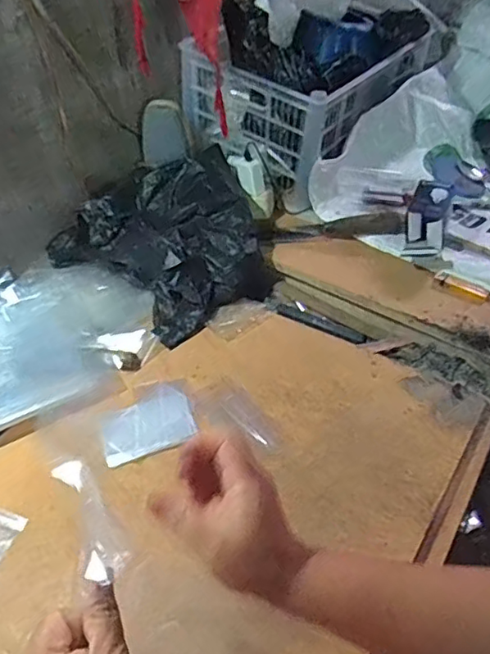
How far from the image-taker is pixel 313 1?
1.006 meters

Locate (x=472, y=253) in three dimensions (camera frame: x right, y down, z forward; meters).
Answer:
(0.354, -0.112, 0.881)

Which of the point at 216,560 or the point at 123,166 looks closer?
the point at 216,560

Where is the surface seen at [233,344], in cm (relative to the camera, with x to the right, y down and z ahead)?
(-1.5, 2.7, 81.6)

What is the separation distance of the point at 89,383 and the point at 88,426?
0.072m

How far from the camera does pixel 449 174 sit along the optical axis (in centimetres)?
106.2

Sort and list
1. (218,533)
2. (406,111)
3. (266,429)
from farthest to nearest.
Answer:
(406,111) > (266,429) > (218,533)

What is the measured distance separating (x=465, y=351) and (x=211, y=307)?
1.213 ft

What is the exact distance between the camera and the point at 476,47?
1109 millimetres

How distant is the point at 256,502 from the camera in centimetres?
35.4

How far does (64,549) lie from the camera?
0.621 meters

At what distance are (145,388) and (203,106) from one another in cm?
51.1

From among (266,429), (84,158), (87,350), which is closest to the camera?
(266,429)

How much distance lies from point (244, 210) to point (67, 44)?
32.1 cm

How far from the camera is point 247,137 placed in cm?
99.3

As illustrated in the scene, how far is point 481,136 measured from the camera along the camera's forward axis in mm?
1116

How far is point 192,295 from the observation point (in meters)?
0.855

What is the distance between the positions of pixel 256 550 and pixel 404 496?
13.44 inches

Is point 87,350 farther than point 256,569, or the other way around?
point 87,350

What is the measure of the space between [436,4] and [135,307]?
96.3cm

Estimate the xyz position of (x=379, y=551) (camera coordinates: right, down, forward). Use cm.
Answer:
(14.4, 24.1, 59.1)

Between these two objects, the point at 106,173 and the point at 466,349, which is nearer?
the point at 466,349

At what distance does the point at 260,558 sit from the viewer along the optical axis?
0.344 meters
